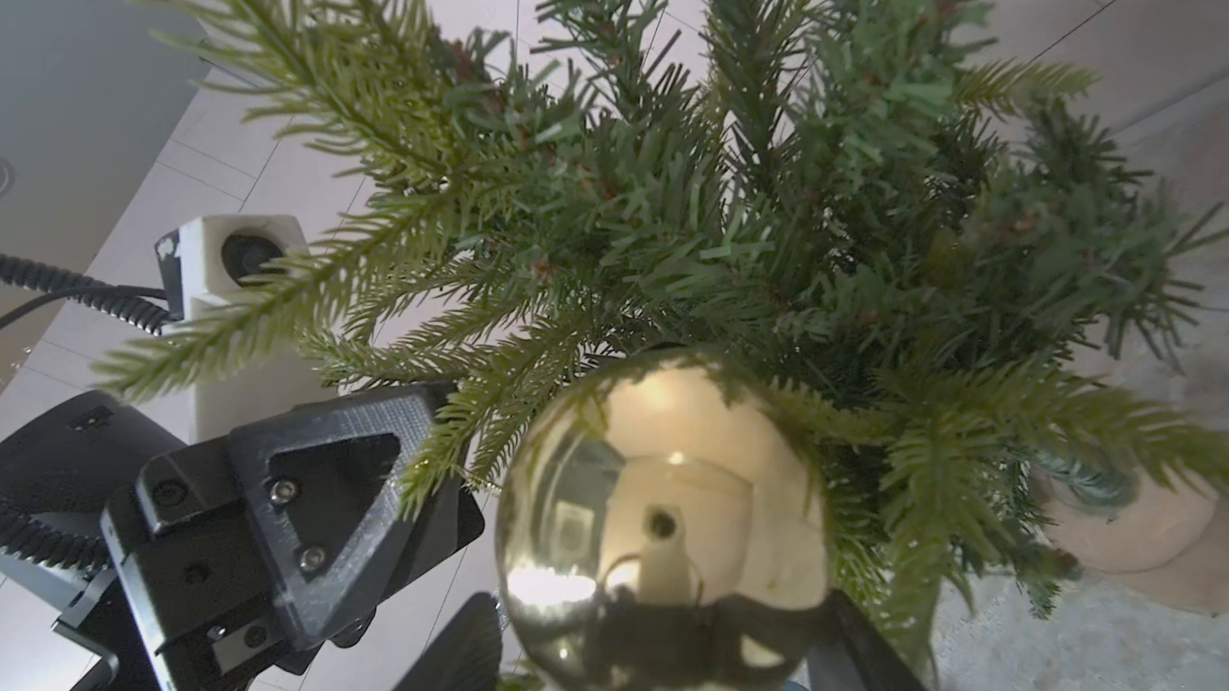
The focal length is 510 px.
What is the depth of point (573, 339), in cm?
16.5
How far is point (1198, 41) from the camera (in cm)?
30.9
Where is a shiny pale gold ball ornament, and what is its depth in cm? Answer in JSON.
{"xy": [662, 544], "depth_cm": 7.5}
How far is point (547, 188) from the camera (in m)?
0.121
